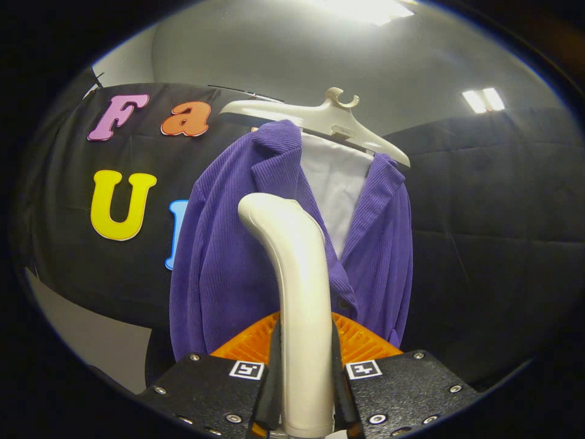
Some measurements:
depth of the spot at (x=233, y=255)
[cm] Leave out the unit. 21.0
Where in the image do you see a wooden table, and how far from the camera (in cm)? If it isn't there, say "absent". absent
